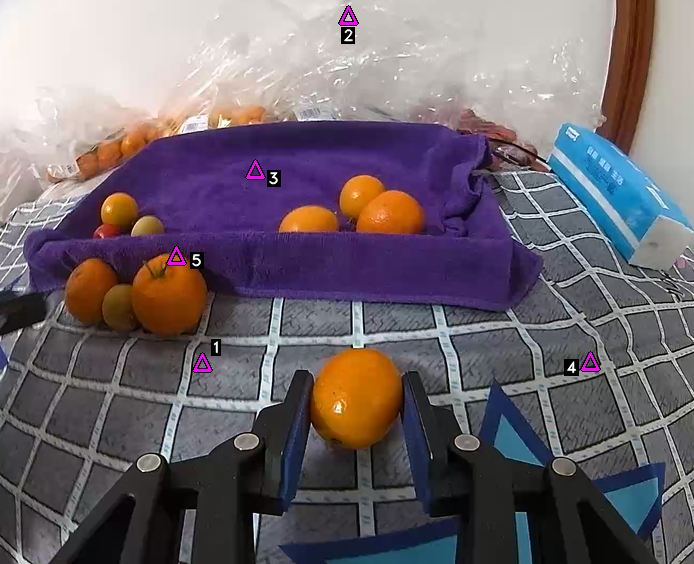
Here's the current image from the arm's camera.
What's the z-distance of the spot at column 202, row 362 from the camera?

Around 14.6 cm.

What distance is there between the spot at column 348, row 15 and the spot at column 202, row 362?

Around 35.1 cm.

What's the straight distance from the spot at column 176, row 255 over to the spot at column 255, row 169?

Around 16.6 cm.

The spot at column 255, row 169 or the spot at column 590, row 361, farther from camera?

The spot at column 255, row 169.

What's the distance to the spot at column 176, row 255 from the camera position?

Around 15.5 cm.

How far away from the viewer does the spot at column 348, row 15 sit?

Around 26.3 cm.

